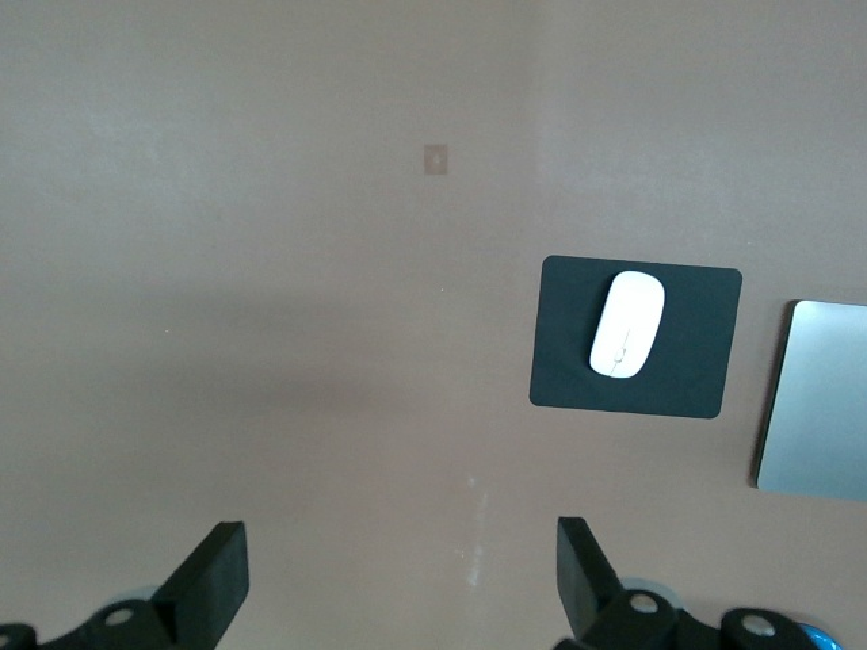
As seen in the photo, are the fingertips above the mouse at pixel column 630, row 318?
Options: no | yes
no
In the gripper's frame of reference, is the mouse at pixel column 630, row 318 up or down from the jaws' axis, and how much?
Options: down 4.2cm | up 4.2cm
up 4.2cm
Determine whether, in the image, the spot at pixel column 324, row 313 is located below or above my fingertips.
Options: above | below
above
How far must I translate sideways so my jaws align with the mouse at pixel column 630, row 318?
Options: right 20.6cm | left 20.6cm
right 20.6cm
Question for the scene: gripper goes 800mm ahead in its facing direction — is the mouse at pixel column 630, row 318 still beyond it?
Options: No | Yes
No
